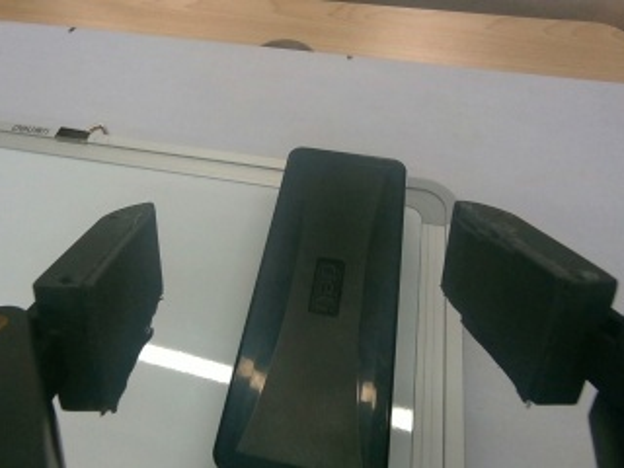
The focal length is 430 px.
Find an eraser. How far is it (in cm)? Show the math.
Position in the image: (328, 322)
Edge pixels: (250, 306), (396, 316)
Apparent span = √((396 − 250)² + (316 − 306)²) = 146 px
Real span ≈ 4.9 cm
Distance = focal length × real span ÷ apparent span = 430 × 4.9 ÷ 146 = 14.4 cm
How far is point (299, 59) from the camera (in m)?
0.280
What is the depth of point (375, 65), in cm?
27.4
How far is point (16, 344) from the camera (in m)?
0.062
